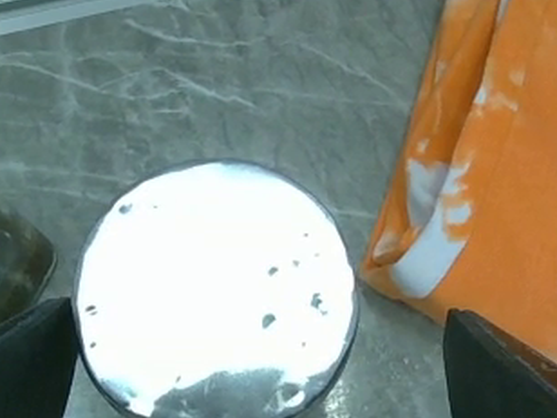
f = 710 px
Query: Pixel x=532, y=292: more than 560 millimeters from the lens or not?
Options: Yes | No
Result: No
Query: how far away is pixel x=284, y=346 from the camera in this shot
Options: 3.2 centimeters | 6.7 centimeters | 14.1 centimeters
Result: 14.1 centimeters
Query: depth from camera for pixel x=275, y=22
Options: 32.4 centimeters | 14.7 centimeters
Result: 32.4 centimeters
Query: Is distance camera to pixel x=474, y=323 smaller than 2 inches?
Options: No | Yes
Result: No
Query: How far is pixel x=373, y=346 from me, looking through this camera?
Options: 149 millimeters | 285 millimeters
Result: 285 millimeters
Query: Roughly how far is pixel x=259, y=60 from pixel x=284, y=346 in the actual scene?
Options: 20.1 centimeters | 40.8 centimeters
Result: 20.1 centimeters
